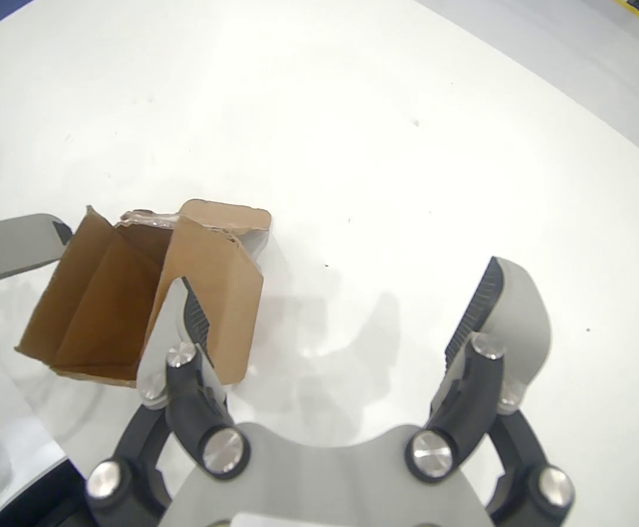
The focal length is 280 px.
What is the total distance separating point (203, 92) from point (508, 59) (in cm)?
37.2

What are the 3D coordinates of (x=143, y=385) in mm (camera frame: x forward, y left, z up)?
(78, 49, -34)

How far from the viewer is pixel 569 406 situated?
0.21 metres

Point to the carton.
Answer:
(108,303)

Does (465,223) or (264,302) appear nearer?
(264,302)

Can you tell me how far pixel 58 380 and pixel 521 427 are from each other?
28.1cm

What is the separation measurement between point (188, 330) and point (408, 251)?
0.663 ft

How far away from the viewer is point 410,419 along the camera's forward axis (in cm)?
20.7

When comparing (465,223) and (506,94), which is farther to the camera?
(506,94)

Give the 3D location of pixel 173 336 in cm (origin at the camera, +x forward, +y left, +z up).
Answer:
(8.7, 4.5, -2.2)

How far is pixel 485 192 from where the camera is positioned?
272 mm

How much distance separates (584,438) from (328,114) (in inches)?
14.31

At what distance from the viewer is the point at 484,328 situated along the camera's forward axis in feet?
0.25

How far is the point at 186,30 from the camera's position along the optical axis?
317 mm

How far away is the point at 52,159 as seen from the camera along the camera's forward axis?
0.834 feet

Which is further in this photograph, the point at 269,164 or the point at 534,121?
the point at 534,121

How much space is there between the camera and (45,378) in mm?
199

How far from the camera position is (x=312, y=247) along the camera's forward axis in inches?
9.62
